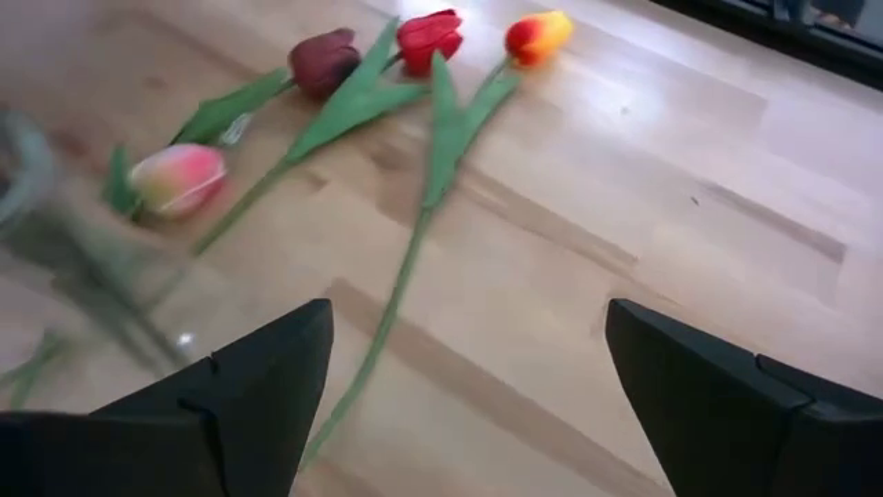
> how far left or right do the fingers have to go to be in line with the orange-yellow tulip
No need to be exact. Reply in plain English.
Close to 0.06m right.
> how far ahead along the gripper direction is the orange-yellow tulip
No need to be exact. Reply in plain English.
Around 0.23m to go.
